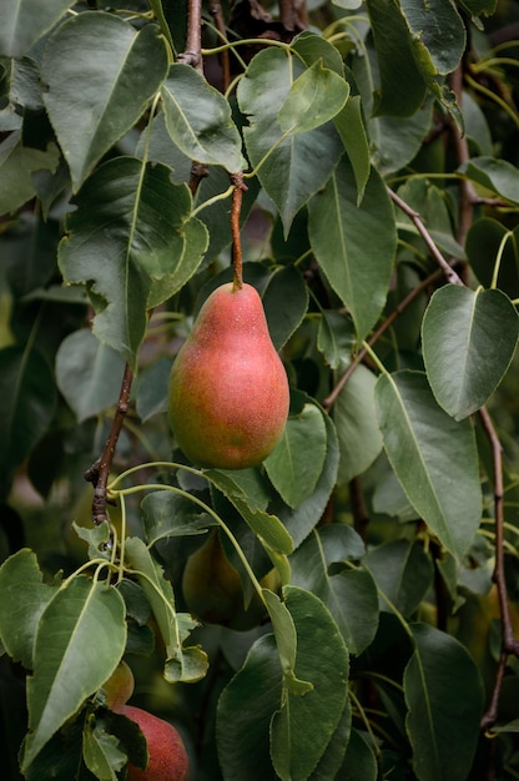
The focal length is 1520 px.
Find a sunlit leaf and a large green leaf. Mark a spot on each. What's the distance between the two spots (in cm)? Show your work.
Sunlit leaf: at (72, 655), depth: about 64.2 cm
Large green leaf: at (129, 247), depth: about 68.8 cm
Offset across the image: about 17.8 cm
Depth offset = 68.8 - 64.2 = 4.6 cm
Total distance = sqrt(offset across the image^2 + depth offset^2) = sqrt(17.8^2 + 4.6^2) = 18.4 cm
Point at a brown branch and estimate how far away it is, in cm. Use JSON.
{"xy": [109, 452], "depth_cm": 70.9}
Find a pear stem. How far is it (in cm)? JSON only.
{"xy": [236, 228], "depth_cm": 69.1}
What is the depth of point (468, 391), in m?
0.796
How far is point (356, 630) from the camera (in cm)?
87.7
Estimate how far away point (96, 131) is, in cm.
65.7
